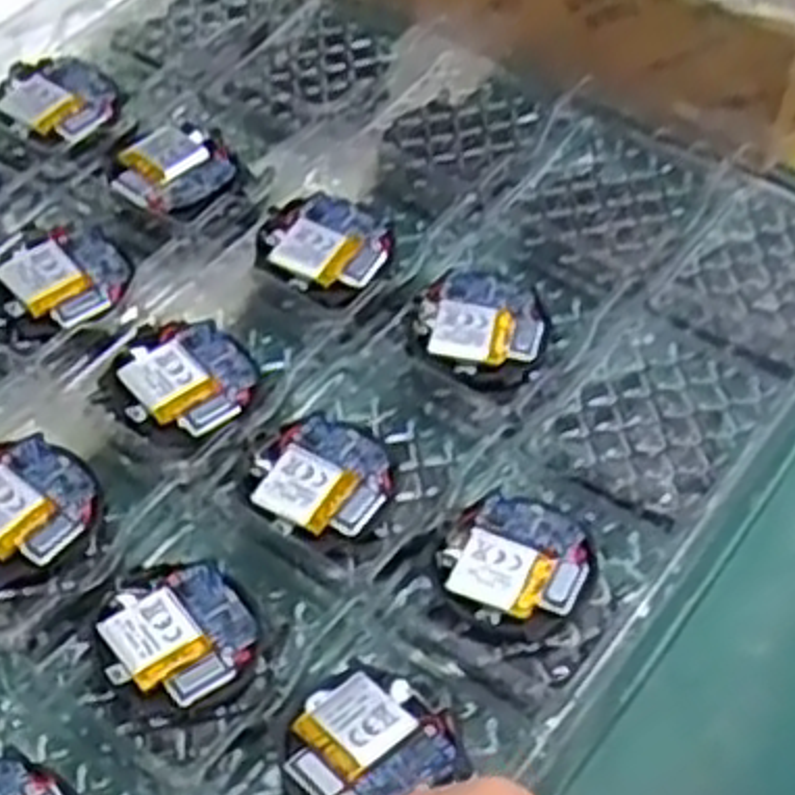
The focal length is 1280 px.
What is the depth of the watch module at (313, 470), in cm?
35.3
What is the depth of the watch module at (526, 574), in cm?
33.5
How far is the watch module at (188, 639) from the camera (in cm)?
32.6
